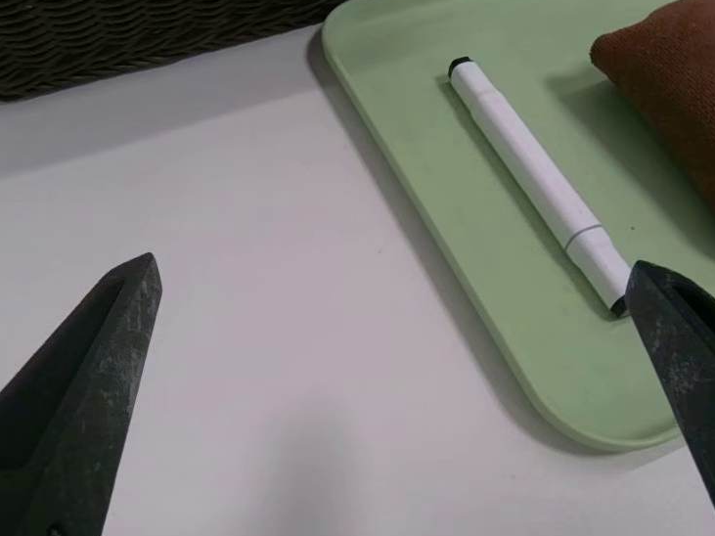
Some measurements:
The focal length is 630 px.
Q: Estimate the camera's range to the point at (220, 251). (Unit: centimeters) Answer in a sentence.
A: In this image, the depth of the point at (220, 251) is roughly 26.9 cm.
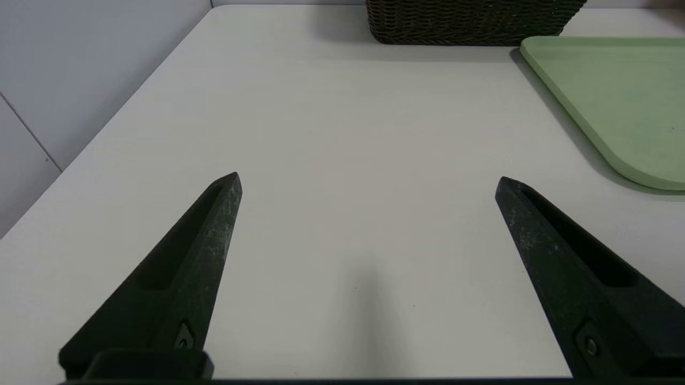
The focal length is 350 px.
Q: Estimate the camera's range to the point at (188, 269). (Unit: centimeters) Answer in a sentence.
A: In this image, the depth of the point at (188, 269) is roughly 7.8 cm.
